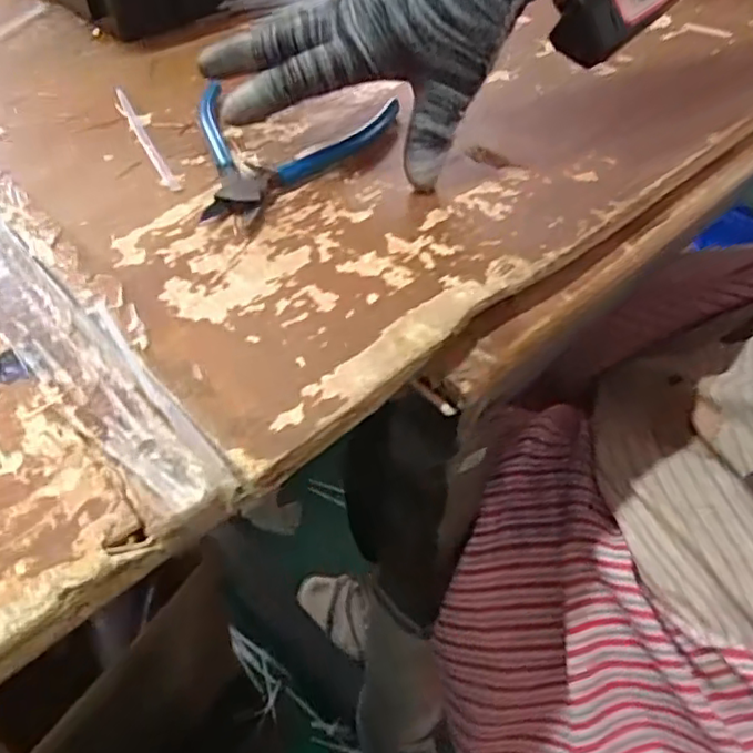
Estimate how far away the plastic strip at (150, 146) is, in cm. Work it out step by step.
Edges: (115, 90), (175, 190)
Physical size ≈ 7.1 cm
Size in the image = √((175 − 115)² + (190 − 90)²) = 117 px
Focal length ≈ 690 px
Distance from the camera = focal length × physical size / size in the image = 690 × 7.1 / 117 = 41.9 cm
